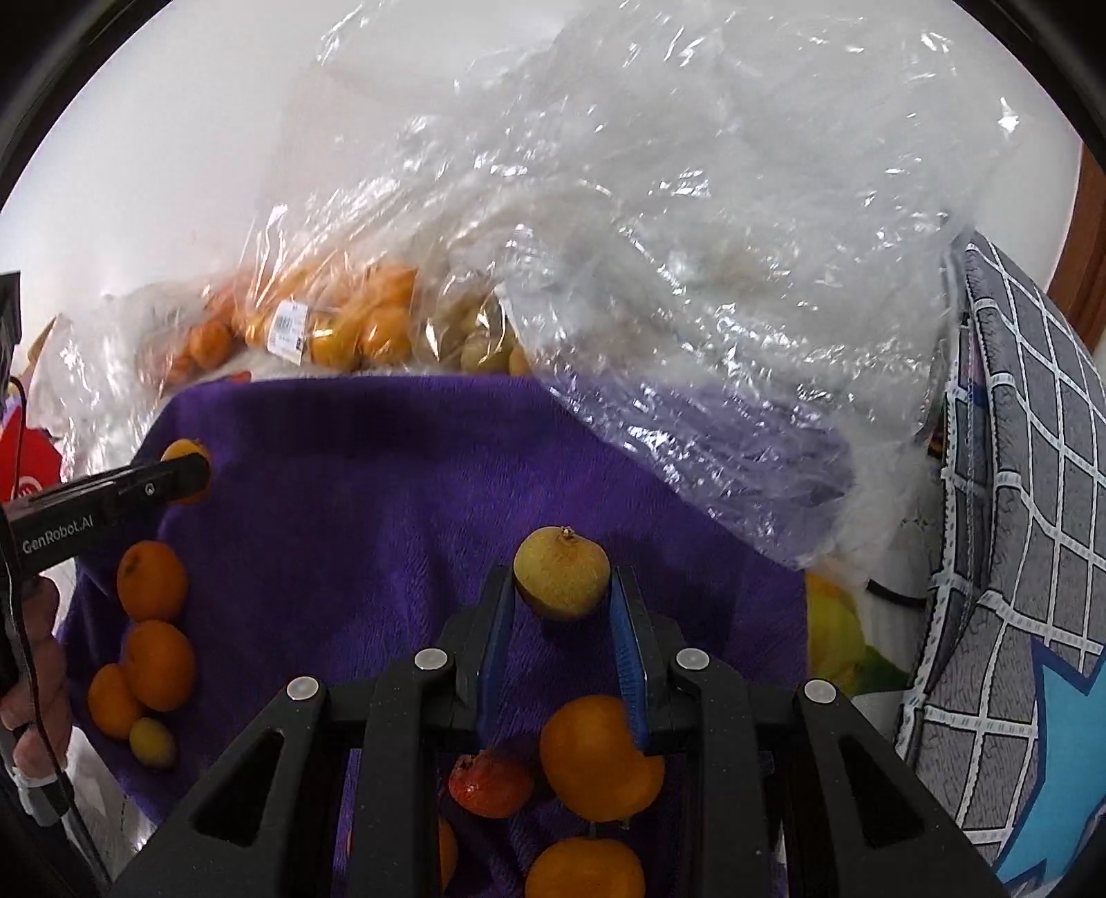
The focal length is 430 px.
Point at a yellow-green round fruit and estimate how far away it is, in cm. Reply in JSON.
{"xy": [562, 571], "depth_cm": 11.1}
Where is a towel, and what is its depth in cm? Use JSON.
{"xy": [360, 470], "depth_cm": 17.3}
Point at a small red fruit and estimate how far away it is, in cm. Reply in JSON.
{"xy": [489, 785], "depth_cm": 8.6}
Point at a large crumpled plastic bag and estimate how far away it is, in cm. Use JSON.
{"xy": [691, 291], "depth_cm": 14.2}
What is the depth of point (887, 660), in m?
0.111
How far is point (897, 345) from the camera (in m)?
0.102
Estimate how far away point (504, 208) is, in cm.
17.4
